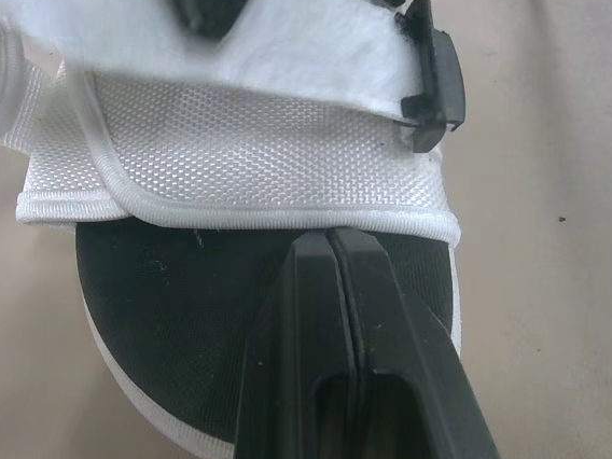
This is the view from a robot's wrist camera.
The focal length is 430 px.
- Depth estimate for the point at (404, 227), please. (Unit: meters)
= 0.099
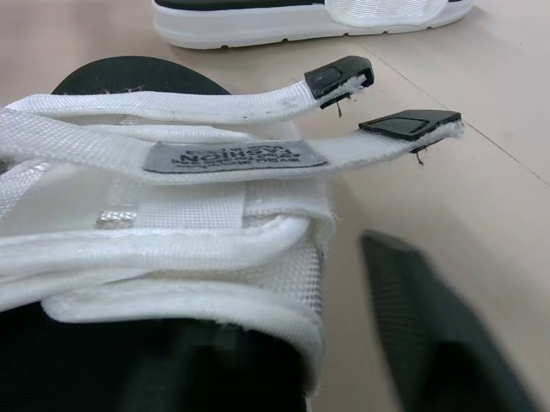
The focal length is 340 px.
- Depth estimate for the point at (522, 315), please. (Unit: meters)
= 0.116
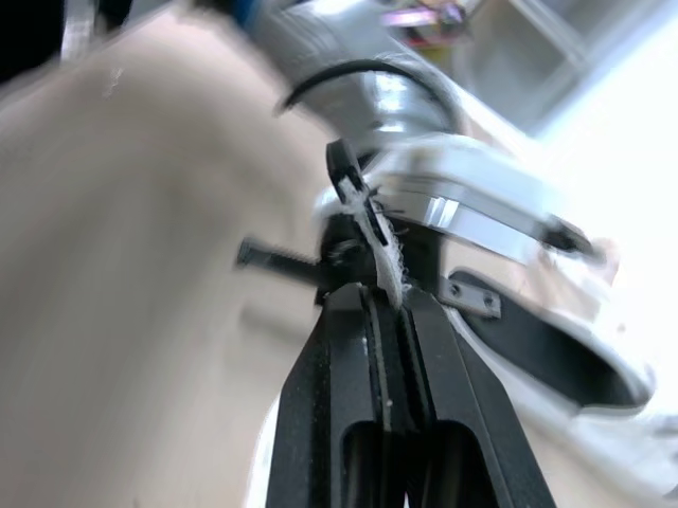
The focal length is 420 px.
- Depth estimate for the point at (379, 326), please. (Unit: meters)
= 0.072
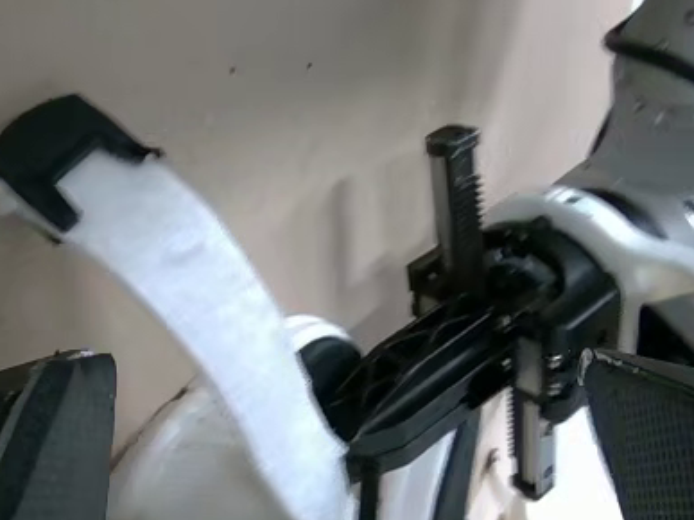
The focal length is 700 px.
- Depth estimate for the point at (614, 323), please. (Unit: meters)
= 0.194
